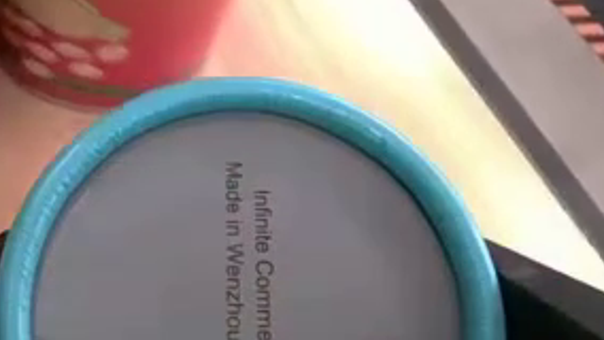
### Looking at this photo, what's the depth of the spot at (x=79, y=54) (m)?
0.151 m.

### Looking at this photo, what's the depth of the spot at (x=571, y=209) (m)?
1.543 m.

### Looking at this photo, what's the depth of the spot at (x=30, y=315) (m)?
0.080 m.

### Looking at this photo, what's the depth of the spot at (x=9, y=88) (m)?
0.168 m.

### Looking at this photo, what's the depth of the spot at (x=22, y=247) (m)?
0.081 m.

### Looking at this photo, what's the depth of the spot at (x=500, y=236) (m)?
0.203 m.

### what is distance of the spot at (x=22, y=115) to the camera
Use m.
0.167 m.

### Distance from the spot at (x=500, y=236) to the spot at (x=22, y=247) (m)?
0.151 m.

